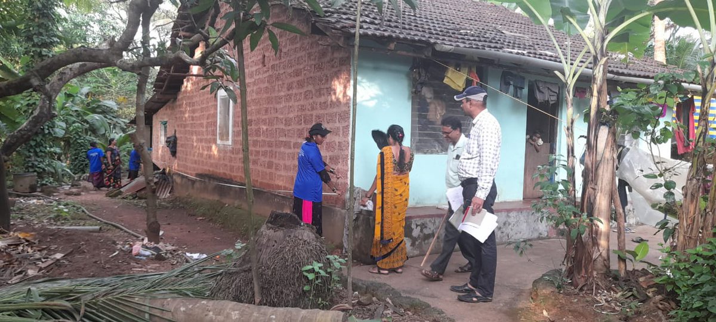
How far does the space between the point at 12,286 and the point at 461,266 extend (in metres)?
4.12

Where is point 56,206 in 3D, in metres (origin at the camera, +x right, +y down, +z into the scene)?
(-5.87, 0.88, 9.11)

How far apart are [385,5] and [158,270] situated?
14.2ft

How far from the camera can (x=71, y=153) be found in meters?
16.4

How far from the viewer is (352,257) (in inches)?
226

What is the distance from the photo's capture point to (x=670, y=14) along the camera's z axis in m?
4.20

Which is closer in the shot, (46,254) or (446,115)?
(46,254)

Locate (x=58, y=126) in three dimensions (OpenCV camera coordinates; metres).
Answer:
(-8.14, -0.93, 12.71)

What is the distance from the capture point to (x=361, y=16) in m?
5.89

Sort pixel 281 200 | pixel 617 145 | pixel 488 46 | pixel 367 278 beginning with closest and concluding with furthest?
pixel 617 145, pixel 367 278, pixel 488 46, pixel 281 200

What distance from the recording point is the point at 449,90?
6.72 meters

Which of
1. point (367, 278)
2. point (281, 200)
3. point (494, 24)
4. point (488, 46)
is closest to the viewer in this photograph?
point (367, 278)

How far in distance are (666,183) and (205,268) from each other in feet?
11.8

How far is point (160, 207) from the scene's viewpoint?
11227 mm

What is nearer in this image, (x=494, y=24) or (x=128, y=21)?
(x=128, y=21)

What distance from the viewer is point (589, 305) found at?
3596 millimetres

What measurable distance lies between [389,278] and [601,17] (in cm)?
310

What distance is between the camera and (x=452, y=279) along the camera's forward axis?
488 cm

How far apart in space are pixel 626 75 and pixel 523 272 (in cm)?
420

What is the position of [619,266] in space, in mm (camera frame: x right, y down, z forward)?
(2162, 877, 3869)

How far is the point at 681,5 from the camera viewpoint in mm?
3973

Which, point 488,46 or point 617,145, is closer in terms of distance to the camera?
point 617,145

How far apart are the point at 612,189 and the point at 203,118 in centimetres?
898
